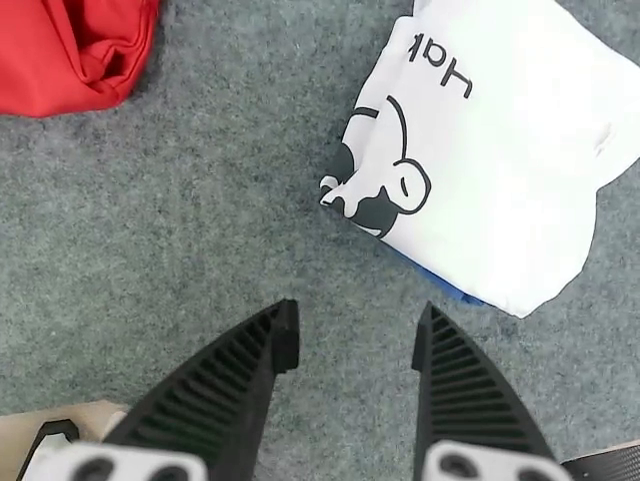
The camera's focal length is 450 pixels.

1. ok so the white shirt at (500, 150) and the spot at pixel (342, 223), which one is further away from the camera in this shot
spot at pixel (342, 223)
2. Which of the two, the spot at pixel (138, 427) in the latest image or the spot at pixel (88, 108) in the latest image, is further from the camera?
spot at pixel (88, 108) in the latest image
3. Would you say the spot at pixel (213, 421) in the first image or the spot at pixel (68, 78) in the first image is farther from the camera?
spot at pixel (68, 78) in the first image
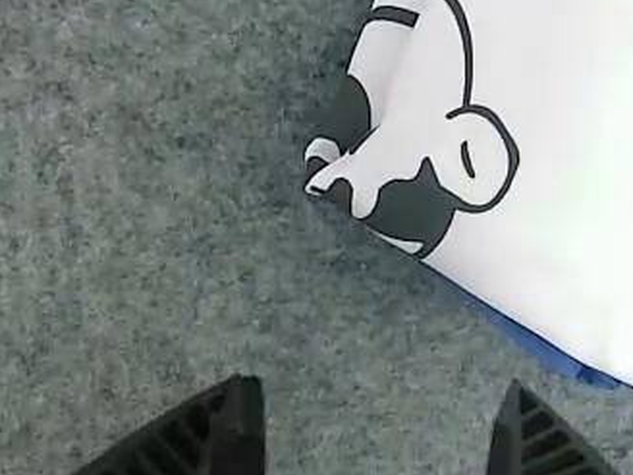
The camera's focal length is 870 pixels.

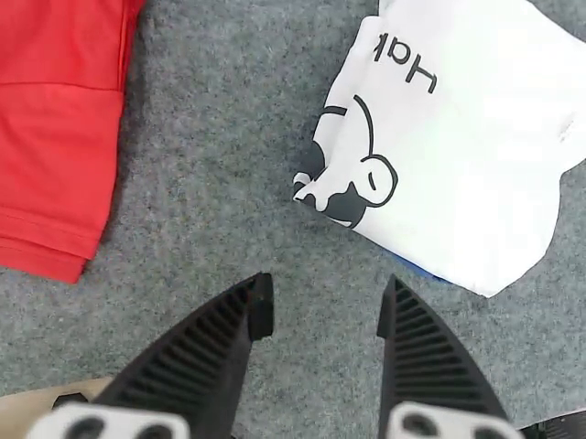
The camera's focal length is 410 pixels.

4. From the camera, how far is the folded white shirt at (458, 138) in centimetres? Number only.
22.5
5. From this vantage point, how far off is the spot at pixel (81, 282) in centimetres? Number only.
25.1
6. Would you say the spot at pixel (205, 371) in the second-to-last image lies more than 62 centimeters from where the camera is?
no
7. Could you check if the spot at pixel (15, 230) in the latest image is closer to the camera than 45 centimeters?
yes
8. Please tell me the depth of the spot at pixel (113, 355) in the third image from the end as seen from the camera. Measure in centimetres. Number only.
25.1
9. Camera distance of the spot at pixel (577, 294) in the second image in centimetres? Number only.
23.9
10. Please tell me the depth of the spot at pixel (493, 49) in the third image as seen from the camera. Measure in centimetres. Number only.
22.4
